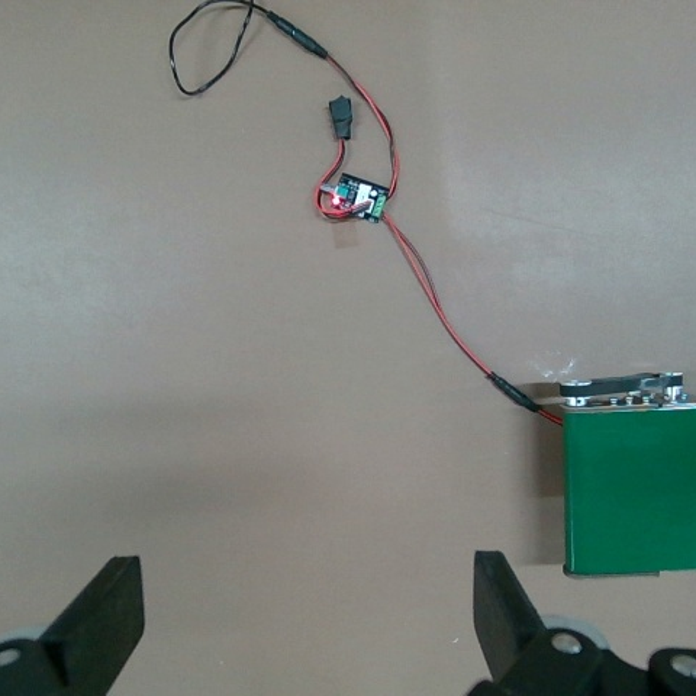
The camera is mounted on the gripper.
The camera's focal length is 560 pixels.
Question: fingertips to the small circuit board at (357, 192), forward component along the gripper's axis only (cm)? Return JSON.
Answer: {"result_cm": 39.4}

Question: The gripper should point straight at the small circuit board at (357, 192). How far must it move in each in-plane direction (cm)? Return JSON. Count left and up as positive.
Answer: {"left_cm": -2.0, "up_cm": 18.5}

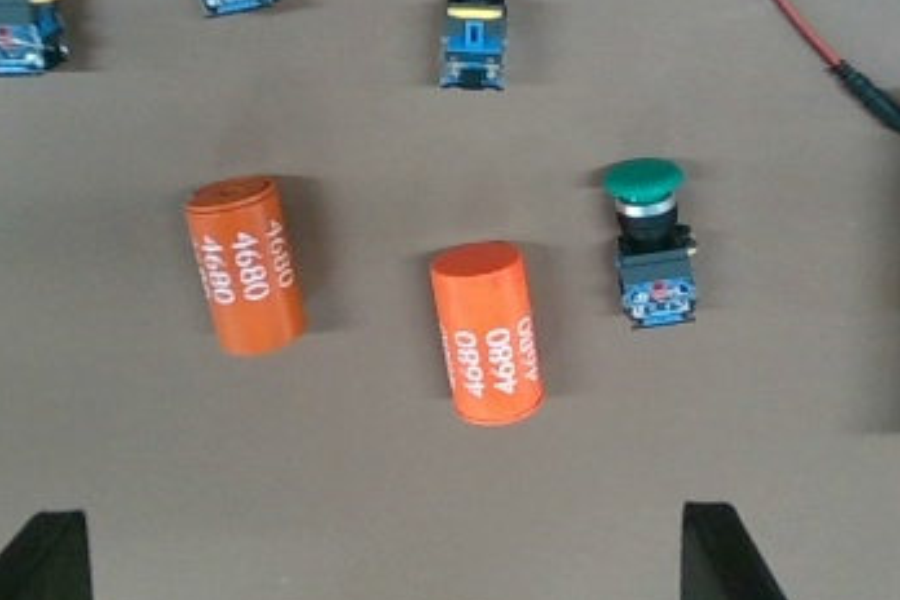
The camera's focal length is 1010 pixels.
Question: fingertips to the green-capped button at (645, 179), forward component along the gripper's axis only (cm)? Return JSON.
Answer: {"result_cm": 31.4}

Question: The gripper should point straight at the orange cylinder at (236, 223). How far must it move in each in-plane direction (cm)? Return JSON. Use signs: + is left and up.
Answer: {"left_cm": 9.4, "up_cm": 0.1}

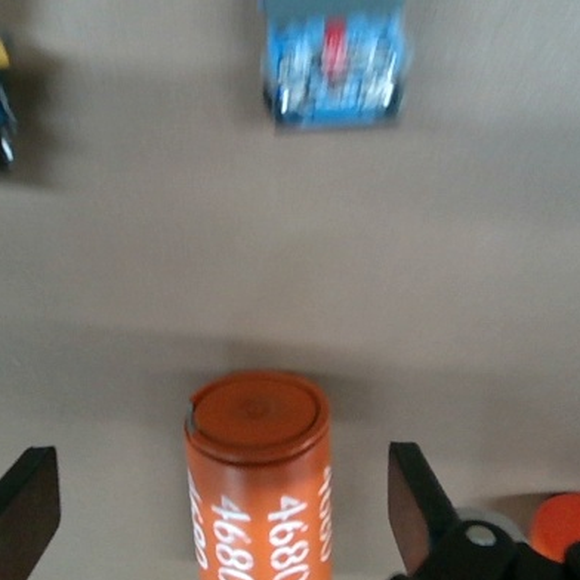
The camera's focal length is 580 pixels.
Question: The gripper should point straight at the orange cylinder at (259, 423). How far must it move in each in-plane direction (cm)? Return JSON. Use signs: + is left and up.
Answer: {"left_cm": -1.0, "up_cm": 1.0}

